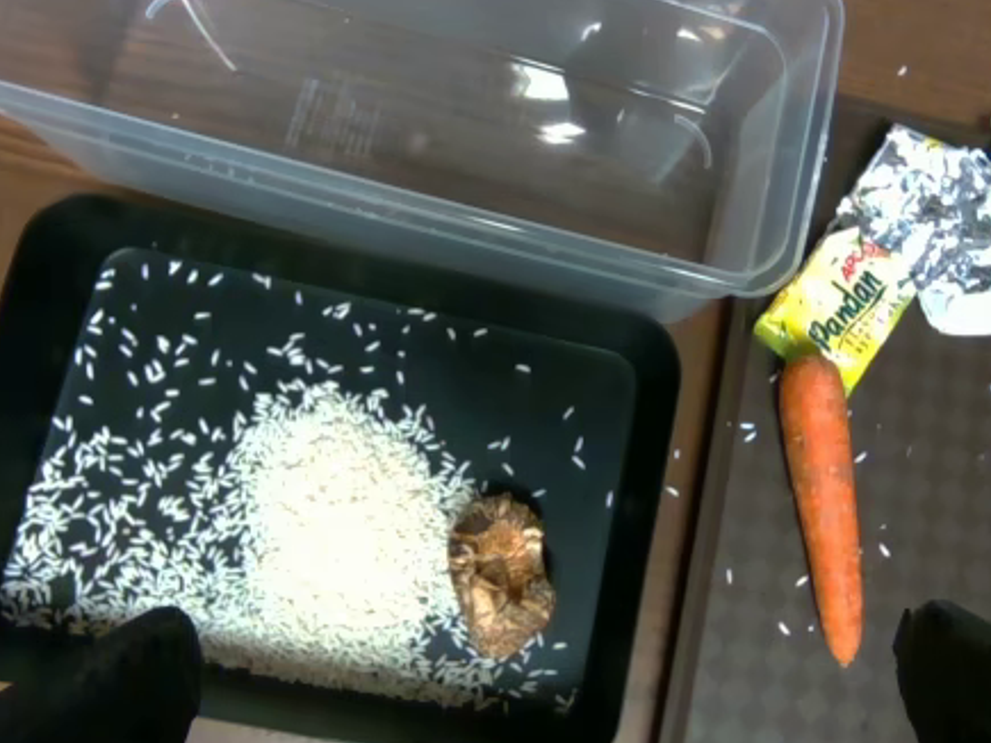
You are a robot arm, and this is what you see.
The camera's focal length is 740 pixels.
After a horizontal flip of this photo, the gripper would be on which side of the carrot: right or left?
Right.

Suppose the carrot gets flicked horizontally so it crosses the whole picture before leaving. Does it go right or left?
Left.

